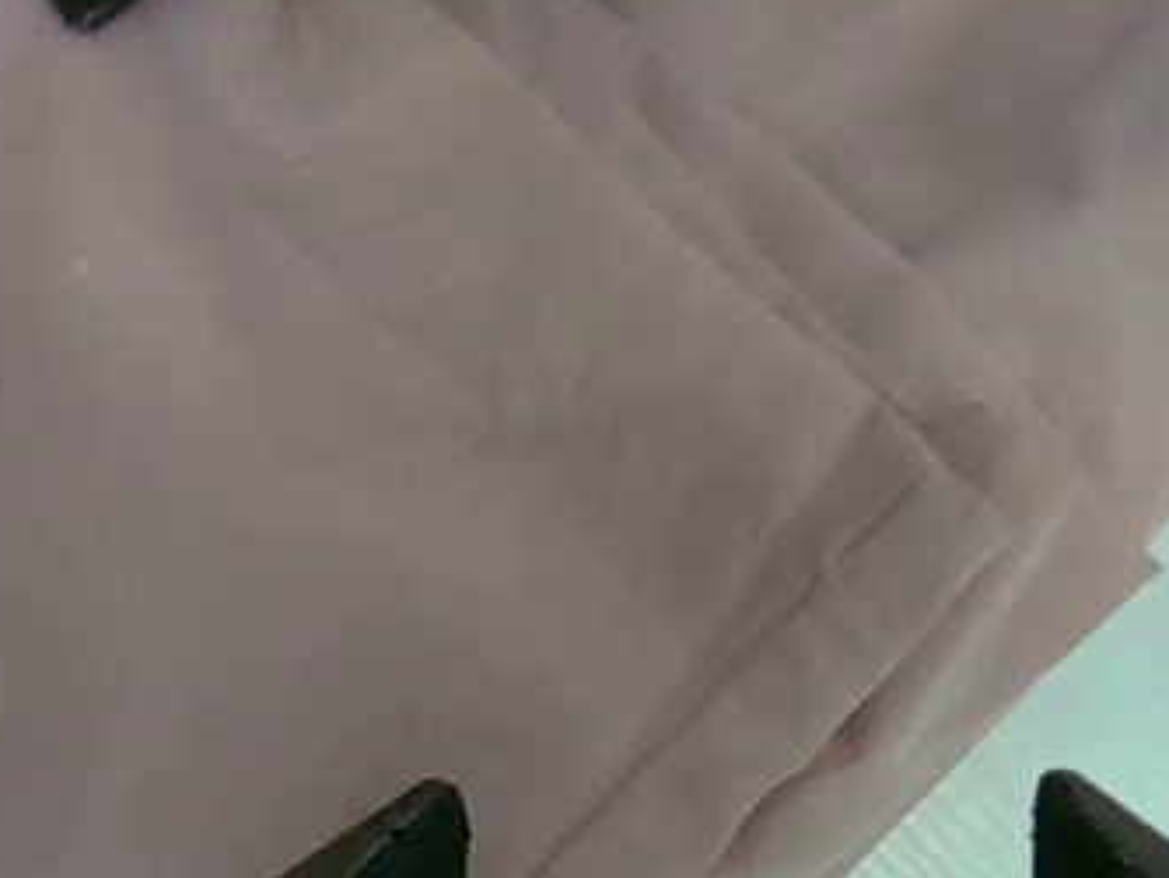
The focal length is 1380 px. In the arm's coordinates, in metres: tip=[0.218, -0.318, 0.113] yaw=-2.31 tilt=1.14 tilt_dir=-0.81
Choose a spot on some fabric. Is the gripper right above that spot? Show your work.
Fabric: pixel (596, 334)
Where the gripper would land: (684, 859)
Gap right in the picture ≈ -0.016 m
Gap up in the picture ≈ 0.080 m
Picture right, in the arm's axes = (cos(yaw), sin(yaw)) = (cos(-2.31), sin(-2.31)) = (-0.674, -0.739)
Picture up, in the arm's axes = (-sin(yaw), cos(yaw)) = (0.739, -0.674)
Move = gap right · picture right + gap up · picture up = -0.016 · (-0.674, -0.739) + 0.080 · (0.739, -0.674) = (0.070, -0.042) m
Target = tip + move = (0.218, -0.318) + (0.070, -0.042) = (0.288, -0.360) m
Distance to move = √(0.070² + (-0.042)²) = 0.082 m
Lined up (within 0.02 m)? 0.082 ≥ 0.02, so no
